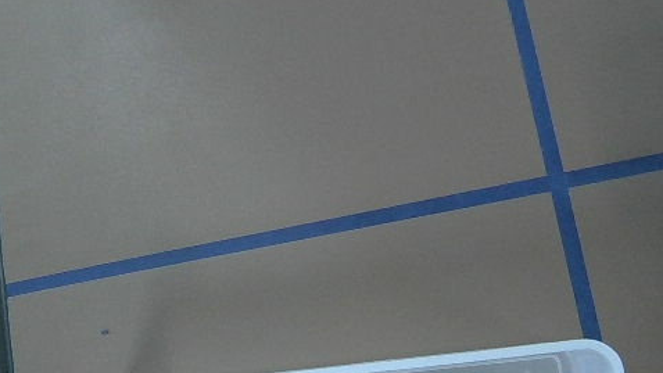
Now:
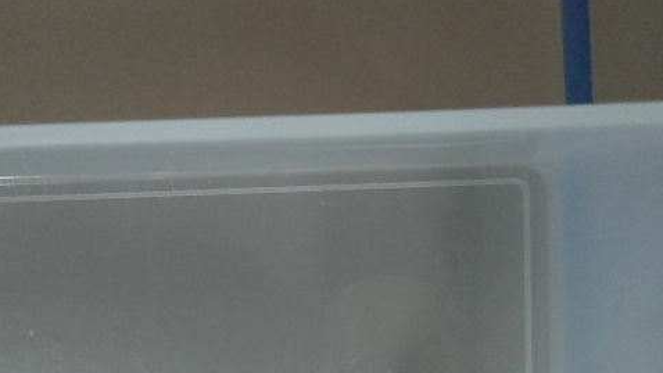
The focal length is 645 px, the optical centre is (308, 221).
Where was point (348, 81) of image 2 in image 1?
[440, 304]
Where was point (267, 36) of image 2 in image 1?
[391, 284]
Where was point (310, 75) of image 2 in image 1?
[418, 303]
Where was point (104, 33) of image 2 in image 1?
[305, 292]
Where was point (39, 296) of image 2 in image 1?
out of view
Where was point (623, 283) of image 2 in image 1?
out of view
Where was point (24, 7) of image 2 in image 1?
[263, 283]
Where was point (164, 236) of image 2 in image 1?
out of view
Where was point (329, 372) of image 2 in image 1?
out of view
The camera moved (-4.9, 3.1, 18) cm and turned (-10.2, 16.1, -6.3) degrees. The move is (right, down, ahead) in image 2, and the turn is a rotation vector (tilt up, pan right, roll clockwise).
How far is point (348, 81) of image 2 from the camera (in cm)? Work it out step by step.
Same point in image 1: (440, 304)
Lens distortion: small
With the camera's turn undone = (440, 304) rotated by (10.2, -16.1, 6.3) degrees = (253, 192)
Parallax in y = 192 − 81 = 111 px
Pixels from centre = 192 − 221 = -29 px
Depth = (focal length × move down − pixels from centre × move ahead) ÷ parallax = (645 × 3.1 − (-29) × 18) ÷ 111 = (1999.5 − (-522)) ÷ 111 = 2521.5 ÷ 111 = 22.7 cm
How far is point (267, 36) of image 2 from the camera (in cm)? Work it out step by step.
Same point in image 1: (391, 284)
Lens distortion: small
With the camera's turn undone = (391, 284) rotated by (10.2, -16.1, 6.3) degrees = (207, 167)
Parallax in y = 167 − 36 = 131 px
Pixels from centre = 167 − 221 = -54 px
Depth = (focal length × move down − pixels from centre × move ahead) ÷ parallax = (645 × 3.1 − (-54) × 18) ÷ 131 = (1999.5 − (-972)) ÷ 131 = 2971.5 ÷ 131 = 22.7 cm
